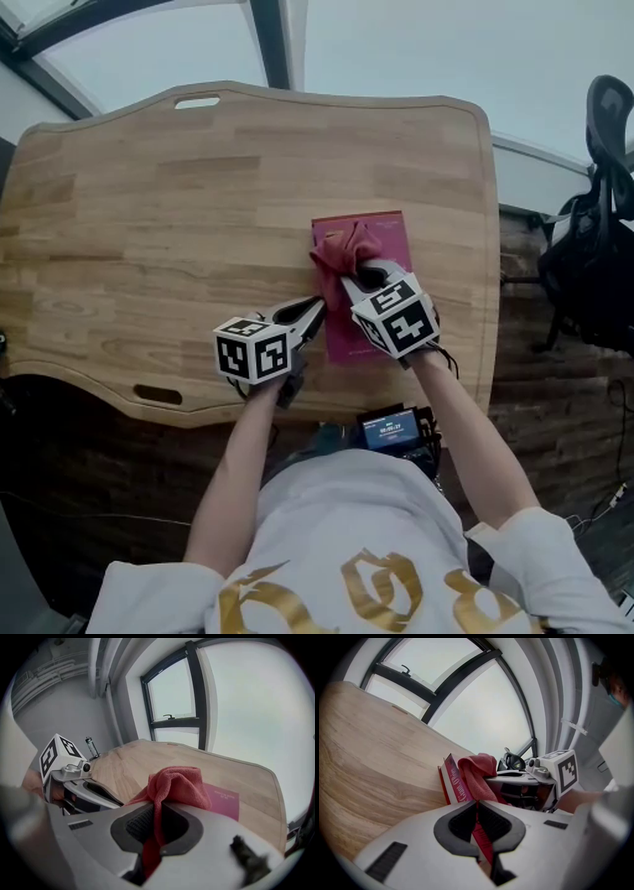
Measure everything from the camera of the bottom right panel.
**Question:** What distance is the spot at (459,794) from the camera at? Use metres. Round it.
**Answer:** It's about 0.13 m away.

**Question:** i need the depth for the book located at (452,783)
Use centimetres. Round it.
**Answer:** The camera is 14 cm from the book located at (452,783).

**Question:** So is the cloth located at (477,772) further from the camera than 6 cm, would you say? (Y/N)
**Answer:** Y.

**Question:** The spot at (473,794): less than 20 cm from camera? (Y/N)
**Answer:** Y.

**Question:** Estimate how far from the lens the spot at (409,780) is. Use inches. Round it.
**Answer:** It's roughly 5 in from the lens.

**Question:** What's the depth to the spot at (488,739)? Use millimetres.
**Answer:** I'd estimate 1077 mm.

